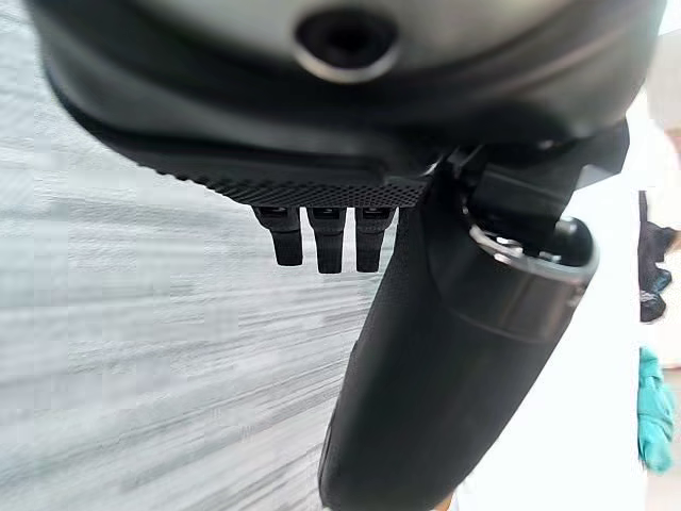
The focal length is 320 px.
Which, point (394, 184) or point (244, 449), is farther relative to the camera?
point (244, 449)

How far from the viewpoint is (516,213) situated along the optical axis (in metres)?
0.062

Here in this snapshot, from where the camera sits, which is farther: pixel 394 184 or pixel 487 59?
pixel 394 184

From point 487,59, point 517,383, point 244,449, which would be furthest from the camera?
point 244,449

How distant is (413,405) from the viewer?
0.234 ft

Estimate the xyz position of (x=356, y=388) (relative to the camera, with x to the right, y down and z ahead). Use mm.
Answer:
(0, 30, 81)

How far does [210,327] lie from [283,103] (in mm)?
674

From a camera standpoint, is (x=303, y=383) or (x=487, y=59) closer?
(x=487, y=59)

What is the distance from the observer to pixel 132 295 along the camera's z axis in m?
0.548

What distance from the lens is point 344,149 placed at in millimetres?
54

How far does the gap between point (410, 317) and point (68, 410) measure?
0.652 m

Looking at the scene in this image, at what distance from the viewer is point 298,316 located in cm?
80.7

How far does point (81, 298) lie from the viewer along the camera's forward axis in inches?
19.60

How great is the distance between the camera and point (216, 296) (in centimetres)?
65.0

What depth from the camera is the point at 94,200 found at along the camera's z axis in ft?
1.652

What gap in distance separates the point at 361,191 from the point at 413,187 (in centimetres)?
1.2

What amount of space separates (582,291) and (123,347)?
2.155 ft

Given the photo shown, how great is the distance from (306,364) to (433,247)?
0.826 meters

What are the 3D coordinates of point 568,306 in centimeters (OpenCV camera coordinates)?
(4.0, 0.7, 6.0)

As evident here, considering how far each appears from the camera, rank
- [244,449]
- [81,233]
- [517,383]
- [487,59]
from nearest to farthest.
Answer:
[487,59] → [517,383] → [81,233] → [244,449]

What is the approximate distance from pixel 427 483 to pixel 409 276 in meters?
0.055

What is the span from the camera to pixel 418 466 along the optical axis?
0.256 ft

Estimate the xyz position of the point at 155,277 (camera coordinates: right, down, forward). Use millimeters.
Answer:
(-353, 16, 571)
